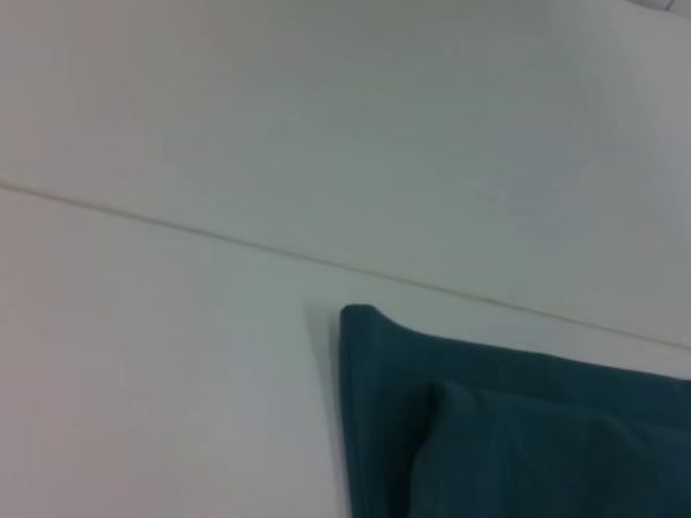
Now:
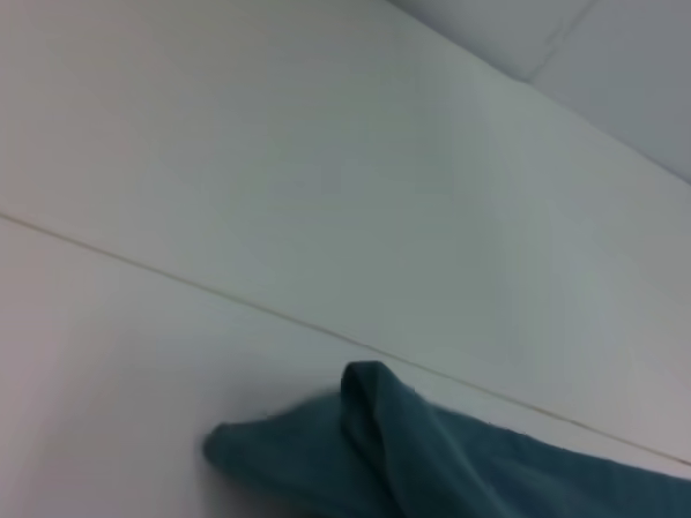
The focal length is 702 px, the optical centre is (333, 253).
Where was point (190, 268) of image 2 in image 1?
[326, 249]
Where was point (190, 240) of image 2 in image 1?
[323, 221]
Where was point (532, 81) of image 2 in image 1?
[671, 7]
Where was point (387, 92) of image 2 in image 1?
[510, 43]
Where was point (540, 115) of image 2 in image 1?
[686, 42]
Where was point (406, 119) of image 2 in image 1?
[534, 67]
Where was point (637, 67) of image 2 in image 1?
out of view
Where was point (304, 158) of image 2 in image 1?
[430, 123]
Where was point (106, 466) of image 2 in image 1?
[270, 456]
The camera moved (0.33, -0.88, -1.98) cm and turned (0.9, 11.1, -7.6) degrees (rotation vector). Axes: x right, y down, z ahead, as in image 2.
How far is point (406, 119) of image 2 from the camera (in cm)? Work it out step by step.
Match in image 1: (534, 67)
Lens distortion: small
Corrected for the turn = (534, 67) rotated by (-0.9, -11.1, 7.6) degrees = (414, 104)
Disparity in y = 104 − 119 = -15 px
Pixels from centre = 104 − 253 = -149 px
Depth = (focal length × move down − pixels from centre × move ahead) / disparity = (702 × (-0.88) − (-149) × (-1.98)) / (-15) = (-617.76 − 295.02) / (-15) = -912.78 / (-15) = 60.9 cm
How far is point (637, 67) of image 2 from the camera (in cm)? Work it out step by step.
Match in image 1: out of view, so can't triangulate
Estimated depth ≈ 92.3 cm
